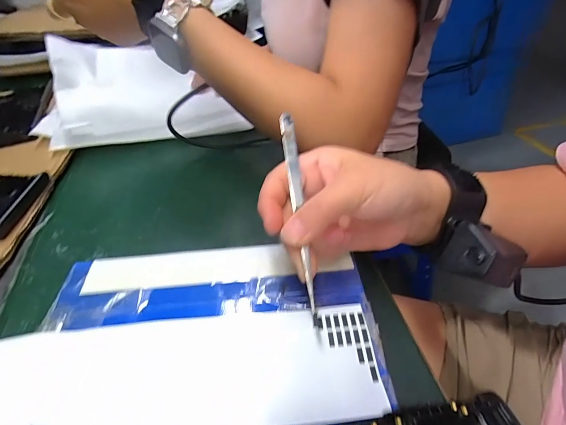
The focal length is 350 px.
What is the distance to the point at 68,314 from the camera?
0.757 ft

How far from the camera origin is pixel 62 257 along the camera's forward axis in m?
0.280

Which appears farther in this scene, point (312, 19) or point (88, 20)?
point (312, 19)

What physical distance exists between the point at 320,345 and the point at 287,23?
386 mm

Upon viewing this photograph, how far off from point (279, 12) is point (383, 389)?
441 millimetres

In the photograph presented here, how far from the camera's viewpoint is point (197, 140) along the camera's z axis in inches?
15.85

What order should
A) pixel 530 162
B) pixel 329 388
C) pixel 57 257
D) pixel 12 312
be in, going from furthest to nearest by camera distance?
pixel 530 162 → pixel 57 257 → pixel 12 312 → pixel 329 388

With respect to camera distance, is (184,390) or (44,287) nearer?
(184,390)

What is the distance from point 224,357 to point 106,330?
0.076m

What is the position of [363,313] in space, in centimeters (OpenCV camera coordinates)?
(5.1, 6.3, 21.5)

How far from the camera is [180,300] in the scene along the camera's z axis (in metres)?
0.236

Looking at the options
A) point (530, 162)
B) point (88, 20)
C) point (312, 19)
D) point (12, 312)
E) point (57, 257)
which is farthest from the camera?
point (530, 162)

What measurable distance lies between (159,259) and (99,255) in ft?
0.163

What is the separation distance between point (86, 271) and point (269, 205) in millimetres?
148

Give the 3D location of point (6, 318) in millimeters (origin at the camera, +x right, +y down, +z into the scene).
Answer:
(-182, 70, 239)

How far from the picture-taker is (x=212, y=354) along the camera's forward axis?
0.206 meters

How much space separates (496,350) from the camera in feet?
1.021

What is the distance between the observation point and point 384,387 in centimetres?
18.5

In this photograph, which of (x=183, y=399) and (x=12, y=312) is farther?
(x=12, y=312)

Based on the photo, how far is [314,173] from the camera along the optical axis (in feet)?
0.738

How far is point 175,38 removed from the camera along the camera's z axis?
287 millimetres

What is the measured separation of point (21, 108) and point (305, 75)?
39.0cm

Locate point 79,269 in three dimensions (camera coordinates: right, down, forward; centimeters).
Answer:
(-14.6, 4.1, 25.9)
